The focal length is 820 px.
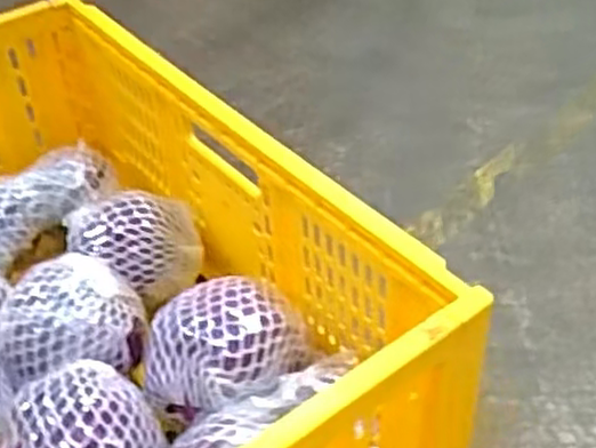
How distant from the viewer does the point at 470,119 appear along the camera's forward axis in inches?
40.60

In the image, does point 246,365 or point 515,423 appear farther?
point 515,423

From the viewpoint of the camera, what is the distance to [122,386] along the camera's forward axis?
627 millimetres

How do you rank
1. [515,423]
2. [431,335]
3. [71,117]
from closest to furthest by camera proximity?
[431,335] < [515,423] < [71,117]

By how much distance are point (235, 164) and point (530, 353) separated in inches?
12.93

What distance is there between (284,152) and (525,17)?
0.731 meters

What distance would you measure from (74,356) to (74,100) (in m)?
0.391

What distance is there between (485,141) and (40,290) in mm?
571

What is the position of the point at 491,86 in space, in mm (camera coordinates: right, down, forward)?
(255, -181, 1080)

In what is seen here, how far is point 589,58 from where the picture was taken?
43.65 inches

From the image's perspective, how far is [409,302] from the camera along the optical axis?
58.2cm

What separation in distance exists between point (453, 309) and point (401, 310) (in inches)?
3.36

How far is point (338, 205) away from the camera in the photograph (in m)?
0.603

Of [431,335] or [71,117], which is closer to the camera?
[431,335]

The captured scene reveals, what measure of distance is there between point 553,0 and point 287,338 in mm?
839

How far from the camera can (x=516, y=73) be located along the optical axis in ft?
3.618

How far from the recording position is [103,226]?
766mm

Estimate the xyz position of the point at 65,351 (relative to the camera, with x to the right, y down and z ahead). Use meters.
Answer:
(-0.188, 0.103, 0.660)

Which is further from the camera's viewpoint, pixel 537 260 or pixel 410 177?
pixel 410 177

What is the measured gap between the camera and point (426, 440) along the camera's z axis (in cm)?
58.2

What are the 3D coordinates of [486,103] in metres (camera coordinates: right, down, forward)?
(0.240, -0.153, 1.044)

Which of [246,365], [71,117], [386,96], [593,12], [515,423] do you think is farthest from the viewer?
[593,12]

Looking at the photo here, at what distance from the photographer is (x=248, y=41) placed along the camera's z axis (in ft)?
4.377
